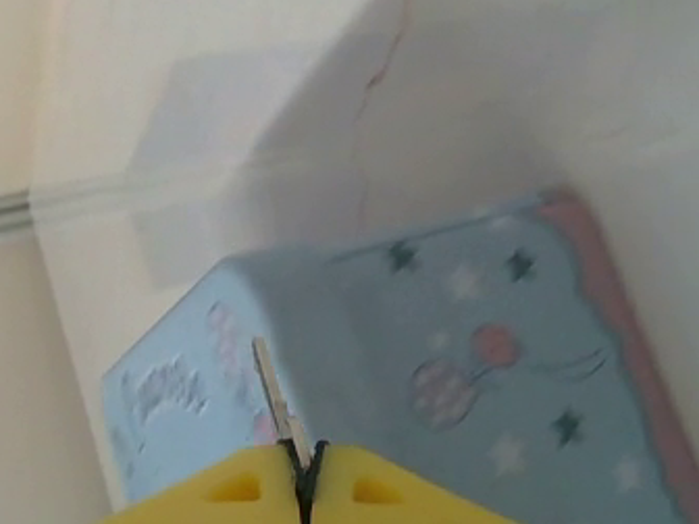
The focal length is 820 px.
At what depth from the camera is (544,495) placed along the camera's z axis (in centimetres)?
14.4

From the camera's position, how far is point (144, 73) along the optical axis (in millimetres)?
400

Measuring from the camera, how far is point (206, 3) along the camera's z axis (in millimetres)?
310

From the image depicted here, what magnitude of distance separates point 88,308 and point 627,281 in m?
0.57

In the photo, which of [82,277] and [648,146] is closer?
[648,146]

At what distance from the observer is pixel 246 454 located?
89 millimetres

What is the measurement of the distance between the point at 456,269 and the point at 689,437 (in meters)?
0.06

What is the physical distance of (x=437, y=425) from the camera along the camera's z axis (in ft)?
0.46

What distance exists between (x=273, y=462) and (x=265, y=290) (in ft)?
0.18

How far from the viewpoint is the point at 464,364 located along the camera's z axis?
14.4cm

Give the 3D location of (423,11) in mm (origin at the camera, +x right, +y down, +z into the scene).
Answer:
(18, -61, 197)

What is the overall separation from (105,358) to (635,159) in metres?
0.56

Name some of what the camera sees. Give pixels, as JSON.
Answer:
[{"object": "key", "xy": [277, 404]}]

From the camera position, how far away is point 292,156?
277mm

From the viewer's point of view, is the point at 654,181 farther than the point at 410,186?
No

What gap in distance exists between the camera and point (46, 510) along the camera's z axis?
0.82 meters

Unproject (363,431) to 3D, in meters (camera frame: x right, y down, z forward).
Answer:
(0.002, 0.027, 0.133)

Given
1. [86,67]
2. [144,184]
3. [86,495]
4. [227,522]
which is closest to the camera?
[227,522]
